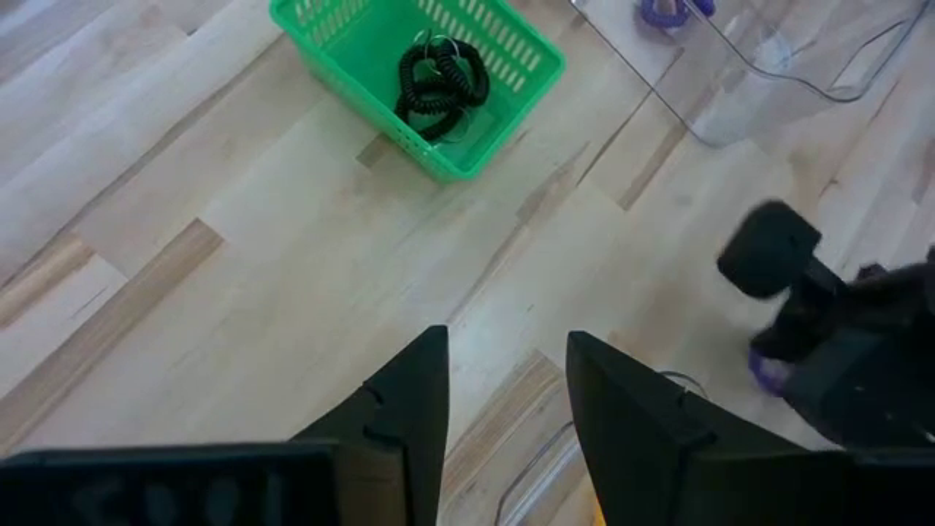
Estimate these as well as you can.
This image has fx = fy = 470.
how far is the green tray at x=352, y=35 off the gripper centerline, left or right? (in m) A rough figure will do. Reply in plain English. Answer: Measured sideways from the fingers, the position of the green tray at x=352, y=35 is 0.10 m to the left.
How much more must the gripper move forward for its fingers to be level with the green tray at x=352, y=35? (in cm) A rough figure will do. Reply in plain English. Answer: Depth-wise, along the approach, the green tray at x=352, y=35 lies in front of the fingers by 29 cm.
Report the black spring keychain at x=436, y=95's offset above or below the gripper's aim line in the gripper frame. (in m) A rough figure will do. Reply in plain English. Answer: The up/down move of the end effector in its own frame that lines it up with the black spring keychain at x=436, y=95 is 0.06 m up.
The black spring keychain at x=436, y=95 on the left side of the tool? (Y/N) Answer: Y
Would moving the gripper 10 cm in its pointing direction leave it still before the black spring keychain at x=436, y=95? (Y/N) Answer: Y
